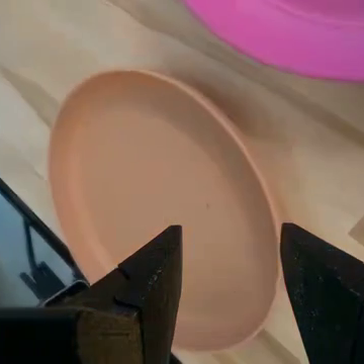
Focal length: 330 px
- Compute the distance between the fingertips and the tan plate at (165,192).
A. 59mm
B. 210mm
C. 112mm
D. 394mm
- C
